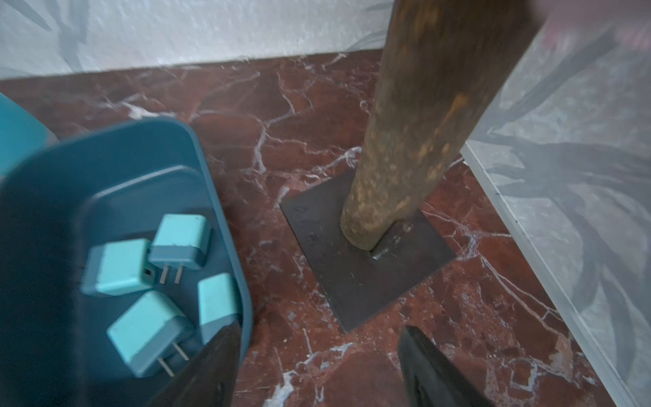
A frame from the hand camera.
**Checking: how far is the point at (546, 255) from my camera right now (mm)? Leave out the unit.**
295

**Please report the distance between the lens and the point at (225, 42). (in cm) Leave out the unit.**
40.0

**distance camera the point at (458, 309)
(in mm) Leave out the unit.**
224

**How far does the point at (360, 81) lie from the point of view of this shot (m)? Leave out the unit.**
0.381

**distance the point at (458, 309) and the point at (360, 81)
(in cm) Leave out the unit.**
33.5

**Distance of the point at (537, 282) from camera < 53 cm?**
yes

